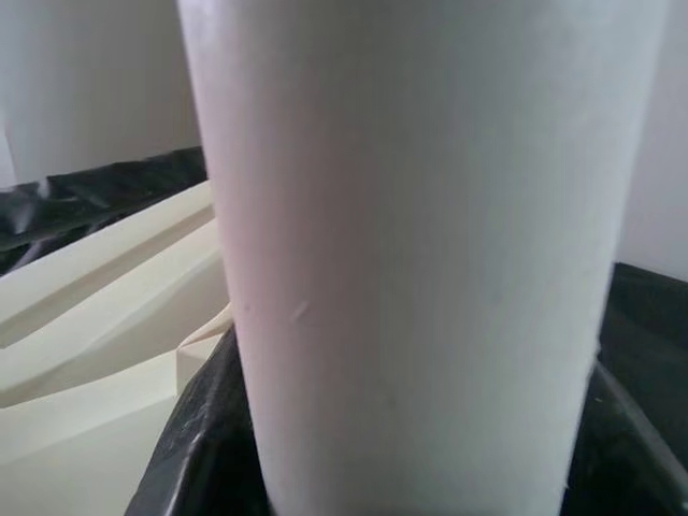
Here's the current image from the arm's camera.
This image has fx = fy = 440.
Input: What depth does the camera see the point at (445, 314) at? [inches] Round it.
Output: Approximately 2 in
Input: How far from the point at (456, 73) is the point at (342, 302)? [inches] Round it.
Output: Approximately 1 in
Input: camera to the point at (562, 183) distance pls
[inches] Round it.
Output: Approximately 2 in
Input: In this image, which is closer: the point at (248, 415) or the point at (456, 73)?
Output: The point at (456, 73)
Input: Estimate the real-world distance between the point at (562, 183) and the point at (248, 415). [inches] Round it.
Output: Approximately 2 in
